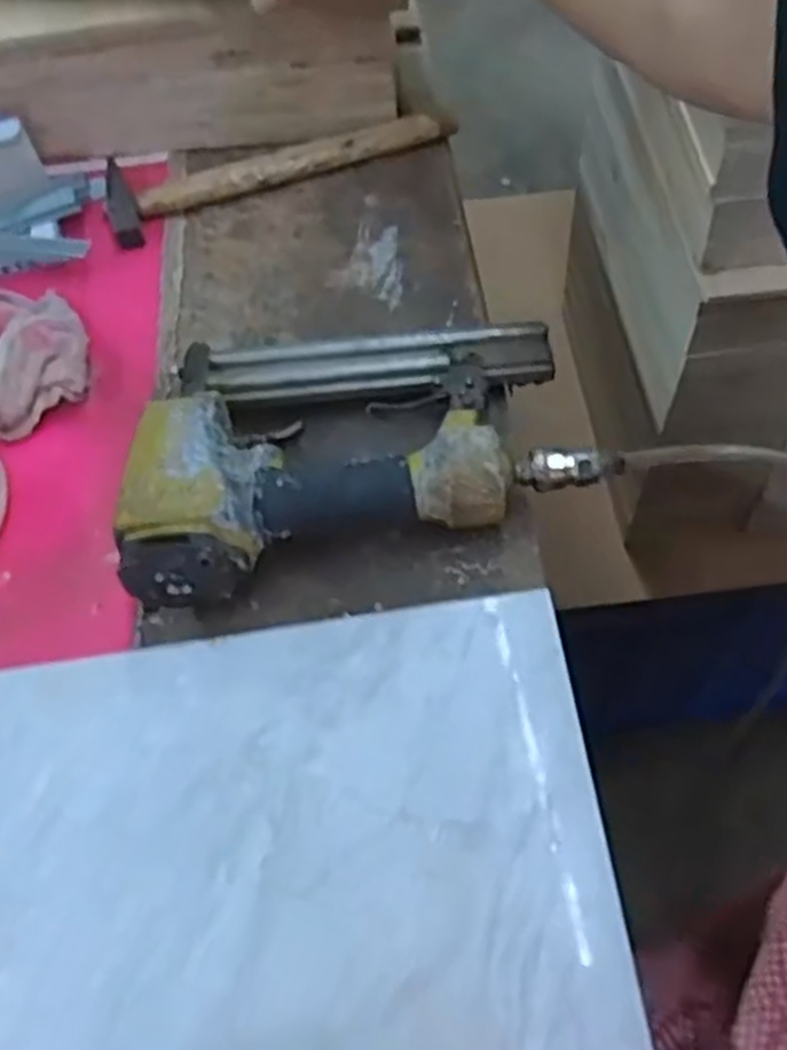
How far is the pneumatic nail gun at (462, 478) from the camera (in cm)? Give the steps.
Edge pixels: (130, 596), (614, 458)
Actual size parallel to the image plane ≈ 27.2 cm
Apparent size = √((614 - 130)² + (596 - 458)²) = 503 px
Focal length ≈ 910 px
Depth = focal length × actual size / apparent size = 910 × 27.2 / 503 = 49.2 cm
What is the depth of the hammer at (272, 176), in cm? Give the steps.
Edge pixels: (105, 188), (452, 133)
Actual size parallel to the image plane ≈ 24.6 cm
Apparent size = √((452 - 105)² + (188 - 133)²) = 351 px
Depth = focal length × actual size / apparent size = 910 × 24.6 / 351 = 63.8 cm
